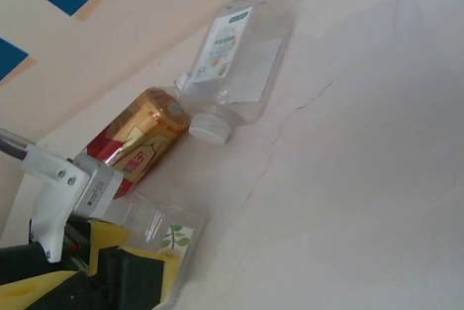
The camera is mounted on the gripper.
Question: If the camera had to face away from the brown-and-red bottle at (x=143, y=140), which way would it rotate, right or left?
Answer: right

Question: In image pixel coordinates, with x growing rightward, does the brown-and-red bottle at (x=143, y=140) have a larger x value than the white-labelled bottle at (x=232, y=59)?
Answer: no

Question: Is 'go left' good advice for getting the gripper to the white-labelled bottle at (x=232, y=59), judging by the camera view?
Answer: yes

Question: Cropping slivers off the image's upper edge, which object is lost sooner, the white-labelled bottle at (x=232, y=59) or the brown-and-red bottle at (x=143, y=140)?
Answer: the white-labelled bottle

